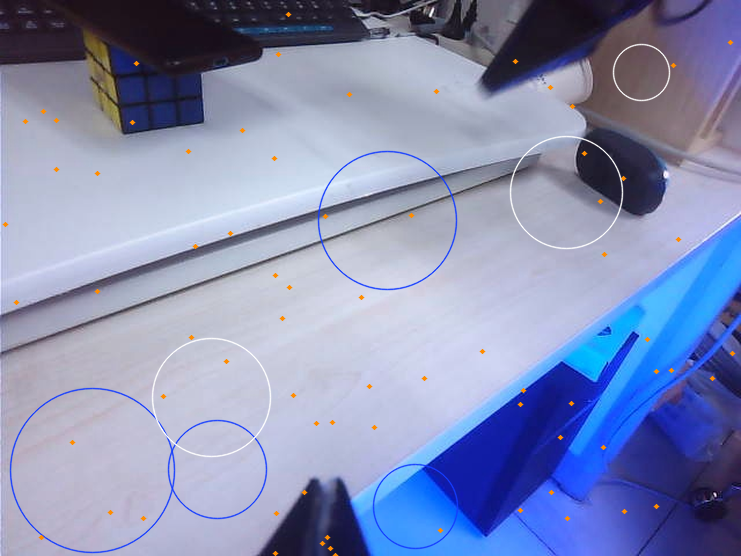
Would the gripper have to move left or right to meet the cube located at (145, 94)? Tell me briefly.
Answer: Looks like left.
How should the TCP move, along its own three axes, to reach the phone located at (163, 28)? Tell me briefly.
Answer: About 128mm to the left, 57mm up and 295mm forward.
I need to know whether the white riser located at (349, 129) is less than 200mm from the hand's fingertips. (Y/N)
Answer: N
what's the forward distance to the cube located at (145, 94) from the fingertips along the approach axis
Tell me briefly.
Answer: Estimated 298mm.
